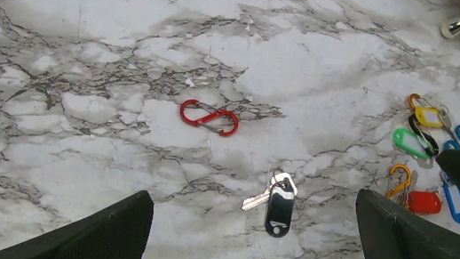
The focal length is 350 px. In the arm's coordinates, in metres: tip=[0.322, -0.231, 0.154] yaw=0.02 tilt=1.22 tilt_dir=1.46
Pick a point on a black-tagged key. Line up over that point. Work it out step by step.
Black-tagged key: at (281, 208)
Spot straight below the gripper: (200, 232)
Gap right in the picture: about 0.068 m
Gap up in the picture: about 0.022 m
Picture right, in the arm's axes = (cos(yaw), sin(yaw)) = (cos(0.02), sin(0.02)) = (1.000, 0.020)
Picture up, in the arm's axes = (-sin(yaw), cos(yaw)) = (-0.020, 1.000)
Move = gap right * picture right + gap up * picture up = 0.068 * (1.000, 0.020) + 0.022 * (-0.020, 1.000) = (0.068, 0.023) m
Goal = tip + move = (0.322, -0.231) + (0.068, 0.023) = (0.390, -0.208) m
Distance to move = sqrt(0.068^2 + 0.023^2) = 0.072 m
Lined up before the move (within 0.02 m)? 0.072 >= 0.02, so no
